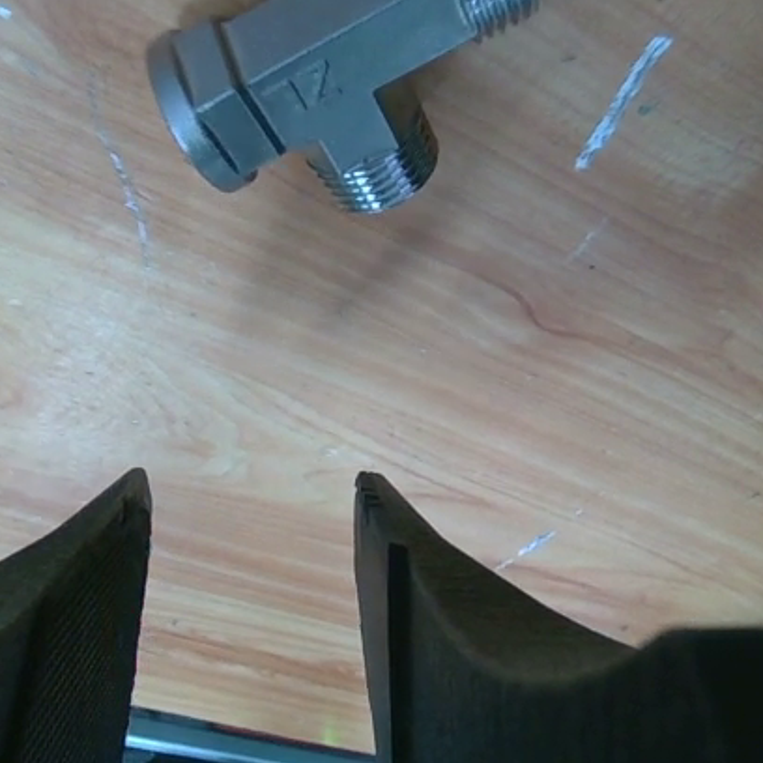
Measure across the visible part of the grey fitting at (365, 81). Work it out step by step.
True size ≈ 5.3 cm
Endpoints: (191, 160), (536, 5)
Size in the image = √((536 − 191)² + (160 − 5)²) = 378 px
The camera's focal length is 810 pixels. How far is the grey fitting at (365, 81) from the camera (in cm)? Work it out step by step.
Depth = focal length × true size ÷ size in the image = 810 × 5.3 ÷ 378 = 11.4 cm
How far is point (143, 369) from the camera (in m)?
0.188
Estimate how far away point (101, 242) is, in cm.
16.1
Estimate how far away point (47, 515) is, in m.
0.232
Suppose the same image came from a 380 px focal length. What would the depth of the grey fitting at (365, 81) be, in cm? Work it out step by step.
Depth = focal length × true size ÷ size in the image = 380 × 5.3 ÷ 378 = 5.3 cm
